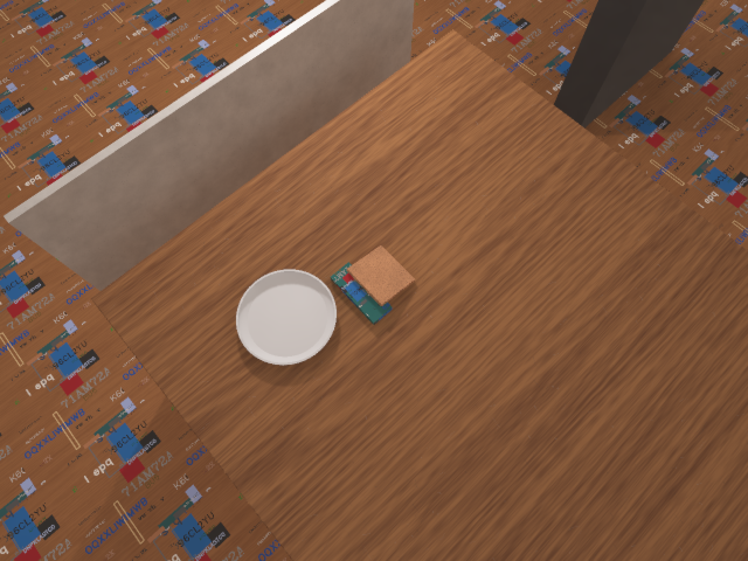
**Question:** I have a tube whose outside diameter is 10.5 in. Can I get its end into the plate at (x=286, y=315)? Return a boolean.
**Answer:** false

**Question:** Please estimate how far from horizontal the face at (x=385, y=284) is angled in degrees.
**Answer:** 11°

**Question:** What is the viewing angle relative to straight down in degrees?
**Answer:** 22°

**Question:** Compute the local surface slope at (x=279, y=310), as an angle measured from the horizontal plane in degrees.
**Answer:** 0°

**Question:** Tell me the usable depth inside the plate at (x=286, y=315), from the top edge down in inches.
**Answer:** 0.5 in

